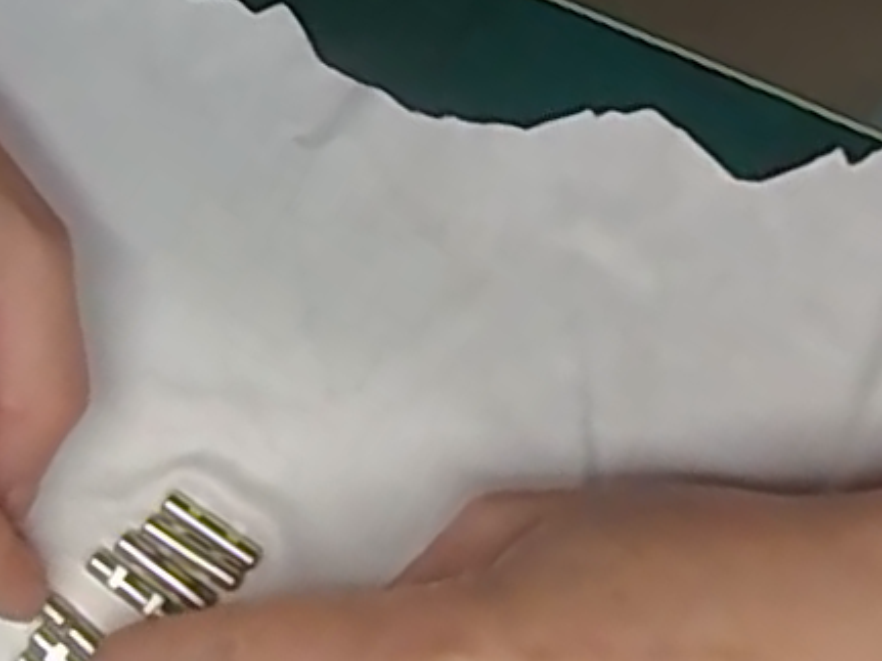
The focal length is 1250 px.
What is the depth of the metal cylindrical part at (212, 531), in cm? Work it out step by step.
Edge pixels: (165, 498), (257, 562)
True size ≈ 2.1 cm
Size in pixels = sqrt((257 - 165)^2 + (562 - 498)^2) = 112 px
Distance from the camera = focal length * true size / size in pixels = 1250 * 2.1 / 112 = 23.4 cm
